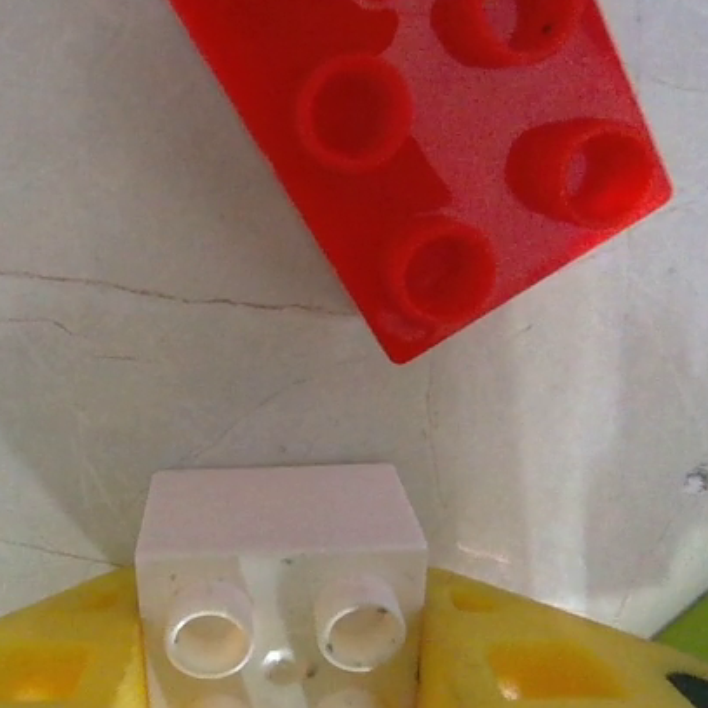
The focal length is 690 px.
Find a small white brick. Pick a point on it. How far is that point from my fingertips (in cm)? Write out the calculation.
Where the fingertips would meet: at (282, 606), depth ≈ 9.3 cm
Small white brick: at (279, 599), depth ≈ 7.4 cm
Ahead = object depth − fingertip depth = 7.4 − 9.3 = -1.9 cm
Right of the fingertips ≈ -0.1 cm
Down from the fingertips ≈ -0.8 cm
Distance = √(ahead² + right² + down²) = √((-1.9)² + (-0.1)² + (-0.8)²) = 2.1 cm
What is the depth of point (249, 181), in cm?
7.9
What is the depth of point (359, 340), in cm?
8.6
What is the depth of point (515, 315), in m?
0.09
